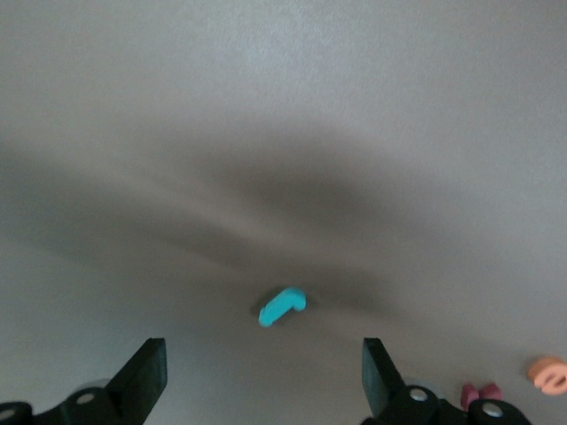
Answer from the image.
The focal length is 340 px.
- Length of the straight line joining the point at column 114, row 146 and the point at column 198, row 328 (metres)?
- The vector from the point at column 114, row 146 to the point at column 198, row 328 has a length of 0.128 m.
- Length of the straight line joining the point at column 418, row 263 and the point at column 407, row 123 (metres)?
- The vector from the point at column 418, row 263 to the point at column 407, row 123 has a length of 0.086 m.
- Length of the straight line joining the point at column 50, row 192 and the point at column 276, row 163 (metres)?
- The vector from the point at column 50, row 192 to the point at column 276, row 163 has a length of 0.138 m.
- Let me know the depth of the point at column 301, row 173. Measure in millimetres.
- Relative to the camera, the point at column 301, row 173 sits at a depth of 198 mm.
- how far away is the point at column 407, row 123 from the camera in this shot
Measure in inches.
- From the lens, the point at column 407, row 123 is about 7.4 in away.
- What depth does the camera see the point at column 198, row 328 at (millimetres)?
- Looking through the camera, the point at column 198, row 328 is about 234 mm away.
